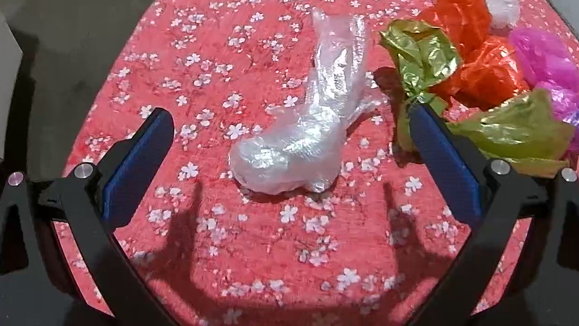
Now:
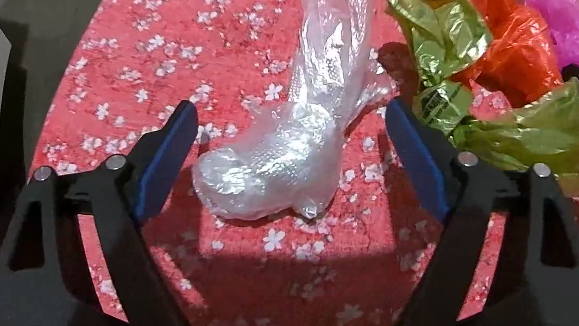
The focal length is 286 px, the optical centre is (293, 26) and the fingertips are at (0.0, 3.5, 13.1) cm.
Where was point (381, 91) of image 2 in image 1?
[375, 103]
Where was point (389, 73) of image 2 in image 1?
[382, 91]
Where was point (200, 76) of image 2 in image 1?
[231, 87]
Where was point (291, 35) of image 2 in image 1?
[304, 59]
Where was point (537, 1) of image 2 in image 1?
[518, 32]
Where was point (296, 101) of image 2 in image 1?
[311, 103]
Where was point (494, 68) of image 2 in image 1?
[470, 86]
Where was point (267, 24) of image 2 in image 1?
[286, 50]
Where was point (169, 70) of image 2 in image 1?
[205, 82]
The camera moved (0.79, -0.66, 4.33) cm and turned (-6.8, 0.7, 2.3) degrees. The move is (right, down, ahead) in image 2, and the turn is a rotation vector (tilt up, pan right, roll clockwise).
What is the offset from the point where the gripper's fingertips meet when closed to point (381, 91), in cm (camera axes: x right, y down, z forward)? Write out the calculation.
Same point in image 1: (375, 103)
Lens distortion: small
Without the rotation = (375, 103) rotated by (6.8, -0.7, -2.3) degrees = (372, 64)
Shift in y = 64 - 91 = -27 px
Pixels from centre = 64 - 26 = 38 px
Depth = (focal length · move down - pixels from centre · move ahead) / shift = (286 · (-0.66) - 38 · 4.33) / (-27) = (-188.76 - 164.54) / (-27) = -353.3 / (-27) = 13.1 cm
Right of the camera ≈ 4.3 cm
Down from the camera ≈ 3.1 cm
From the fingertips = (right, down, depth) - fingertips = (4.3, 3.1, 13.1) - (0.0, 3.5, 13.1) = (4.3, -0.4, 0.0) cm
Between the fingers? maybe
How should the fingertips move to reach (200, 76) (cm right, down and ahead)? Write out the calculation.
Same point in image 1: (231, 87)
Lens distortion: too large to triangulate
Estimated depth ≈ 15.1 cm
Right of the camera ≈ -5.2 cm
Down from the camera ≈ 2.7 cm
From the fingertips = (right, down, depth) - fingertips = (-5.2, 2.7, 15.1) - (0.0, 3.5, 13.1) = (-5.2, -0.8, 2.0) cm
Between the fingers? no
